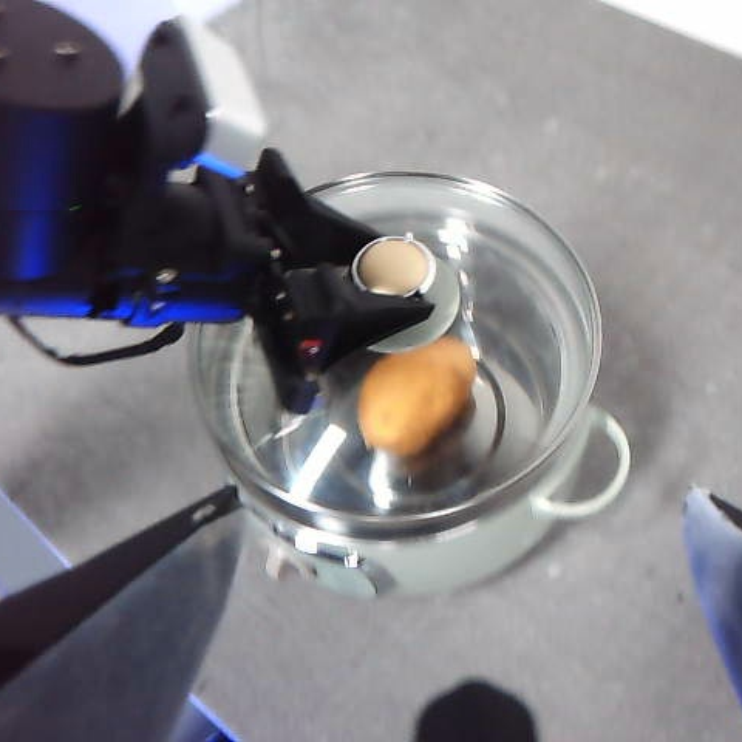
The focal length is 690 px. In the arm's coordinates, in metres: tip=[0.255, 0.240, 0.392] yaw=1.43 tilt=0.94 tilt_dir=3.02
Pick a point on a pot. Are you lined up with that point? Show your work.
Pot: pixel (421, 561)
Going straight down, the gripper lands at: (469, 724)
Error right in the image ≈ -0.028 m
Error up in the image ≈ 0.073 m
Image right, in the arm's axes = (cos(yaw), sin(yaw)) = (cos(1.43), sin(1.43)) = (0.140, 0.990)
Image up, in the arm's axes = (-sin(yaw), cos(yaw)) = (-0.990, 0.140)
Move = error right × image right + error up × image up = -0.028 × (0.140, 0.990) + 0.073 × (-0.990, 0.140) = (-0.076, -0.018) m
Goal = tip + move = (0.255, 0.240) + (-0.076, -0.018) = (0.179, 0.222) m
Length of the move = √((-0.076)² + (-0.018)²) = 0.078 m
Lined up (within 0.02 m)? 0.078 ≥ 0.02, so no
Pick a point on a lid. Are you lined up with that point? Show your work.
Lid: pixel (530, 294)
Going straight down, the gripper lands at: (469, 724)
Error right in the image ≈ 0.039 m
Error up in the image ≈ 0.242 m
Image right, in the arm's axes = (cos(yaw), sin(yaw)) = (cos(1.43), sin(1.43)) = (0.140, 0.990)
Image up, in the arm's axes = (-sin(yaw), cos(yaw)) = (-0.990, 0.140)
Move = error right × image right + error up × image up = 0.039 × (0.140, 0.990) + 0.242 × (-0.990, 0.140) = (-0.234, 0.072) m
Goal = tip + move = (0.255, 0.240) + (-0.234, 0.072) = (0.021, 0.312) m
Length of the move = √((-0.234)² + 0.072²) = 0.245 m
Lined up (within 0.02 m)? 0.245 ≥ 0.02, so no
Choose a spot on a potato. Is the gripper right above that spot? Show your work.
Potato: pixel (415, 398)
Going straight down, the gripper lands at: (469, 724)
Error right in the image ≈ -0.037 m
Error up in the image ≈ 0.178 m
Image right, in the arm's axes = (cos(yaw), sin(yaw)) = (cos(1.43), sin(1.43)) = (0.140, 0.990)
Image up, in the arm's axes = (-sin(yaw), cos(yaw)) = (-0.990, 0.140)
Move = error right × image right + error up × image up = -0.037 × (0.140, 0.990) + 0.178 × (-0.990, 0.140) = (-0.181, -0.012) m
Goal = tip + move = (0.255, 0.240) + (-0.181, -0.012) = (0.074, 0.228) m
Length of the move = √((-0.181)² + (-0.012)²) = 0.181 m
Lined up (within 0.02 m)? 0.181 ≥ 0.02, so no
